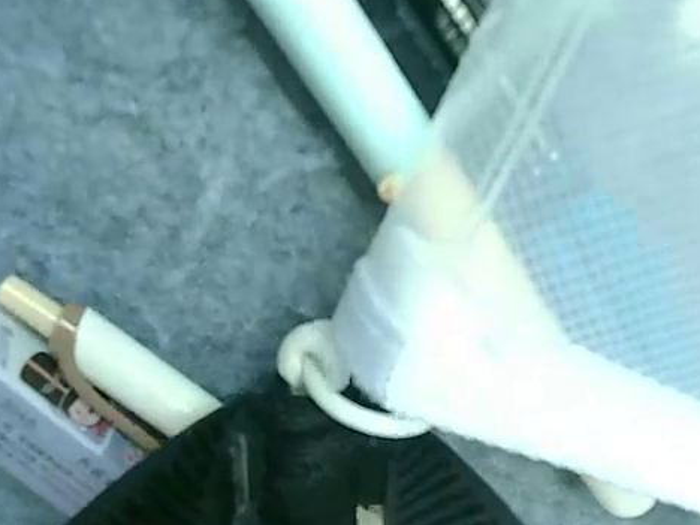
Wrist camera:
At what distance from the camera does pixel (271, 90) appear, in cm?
I'd say 10.4 cm.

